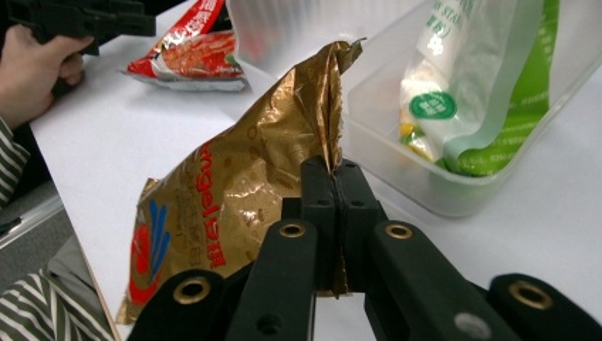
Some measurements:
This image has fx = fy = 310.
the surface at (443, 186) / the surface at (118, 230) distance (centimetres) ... 22.8
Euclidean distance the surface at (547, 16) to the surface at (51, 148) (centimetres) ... 42.2
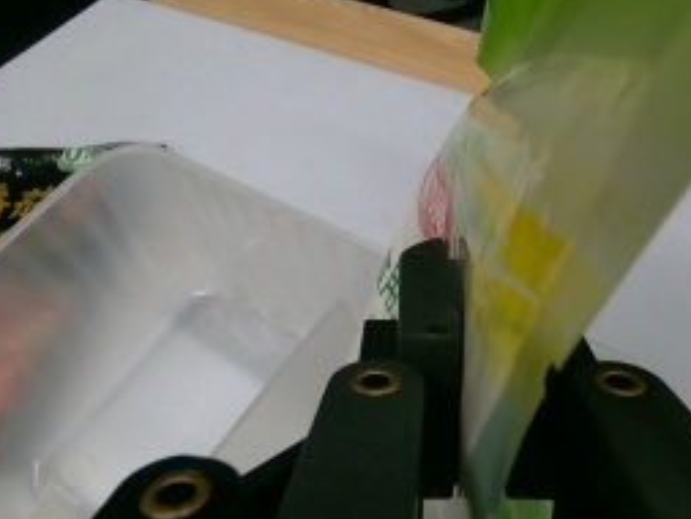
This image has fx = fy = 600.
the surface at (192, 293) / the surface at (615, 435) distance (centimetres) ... 27.0
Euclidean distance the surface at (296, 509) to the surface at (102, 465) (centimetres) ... 24.6
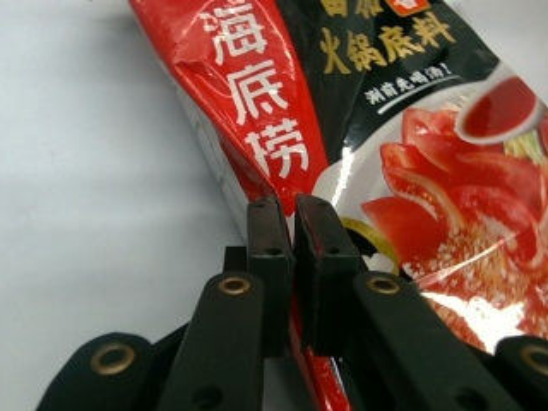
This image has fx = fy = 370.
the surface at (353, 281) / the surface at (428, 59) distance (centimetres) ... 10.8
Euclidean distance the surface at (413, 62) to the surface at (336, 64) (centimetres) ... 3.0
